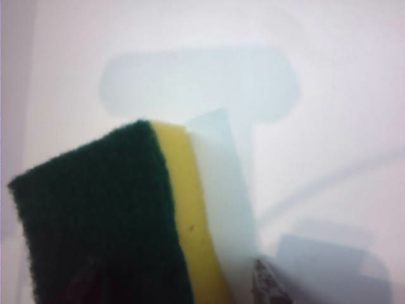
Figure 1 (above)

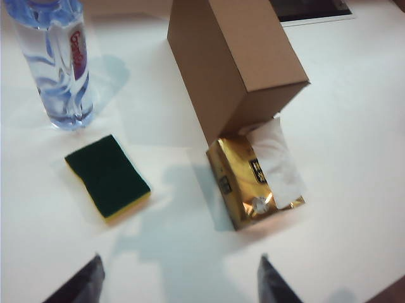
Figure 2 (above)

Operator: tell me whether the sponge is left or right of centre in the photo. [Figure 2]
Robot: Left
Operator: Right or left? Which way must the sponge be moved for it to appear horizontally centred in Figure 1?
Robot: Right
